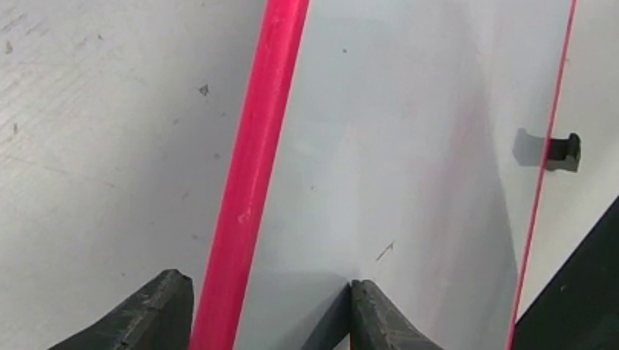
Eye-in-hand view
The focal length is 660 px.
[request] i need the depth for the spot at pixel <474, 12>
Measure in centimetres. Digits only.
[reply] 20.7
[request] Please determine how far apart the spot at pixel <534, 26> and the spot at pixel <234, 237> are. Measure in centimetres. Digits only.
[reply] 19.3
[request] Is the separation between the spot at pixel <234, 237> and the camera under 5.3 cm?
[reply] Nope
[request] What distance is the spot at pixel <534, 26> from the camera at? Measure in centimetres. Digits only.
[reply] 26.3
[request] how far away is the spot at pixel <381, 136> from the camera in this shot
Measure in centimetres. Digits only.
[reply] 16.1
